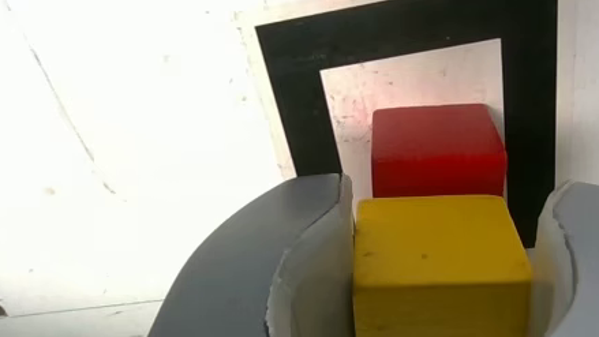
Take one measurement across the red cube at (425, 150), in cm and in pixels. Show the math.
Physical size ≈ 4.0 cm
Endpoints: (371, 151), (503, 149)
Size in the image = √((503 - 371)² + (151 - 149)²) = 132 px
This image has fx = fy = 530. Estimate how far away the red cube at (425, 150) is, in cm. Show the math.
Depth = focal length × physical size / size in the image = 530 × 4.0 / 132 = 16.1 cm
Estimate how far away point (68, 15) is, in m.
0.177
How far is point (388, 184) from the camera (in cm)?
16.2
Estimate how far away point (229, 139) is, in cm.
20.0
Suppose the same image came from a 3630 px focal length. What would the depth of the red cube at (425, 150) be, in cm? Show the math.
Depth = focal length × physical size / size in the image = 3630 × 4.0 / 132 = 110.0 cm
